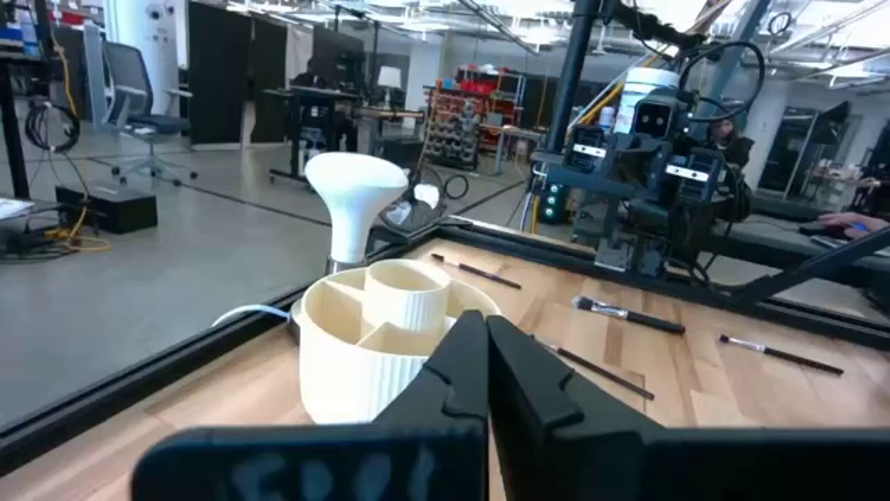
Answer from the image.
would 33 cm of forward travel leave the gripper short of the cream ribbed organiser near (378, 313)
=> No
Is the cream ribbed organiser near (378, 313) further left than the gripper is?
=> Yes
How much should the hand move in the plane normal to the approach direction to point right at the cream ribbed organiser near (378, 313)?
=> Left: 5.3 cm / down: 7.2 cm
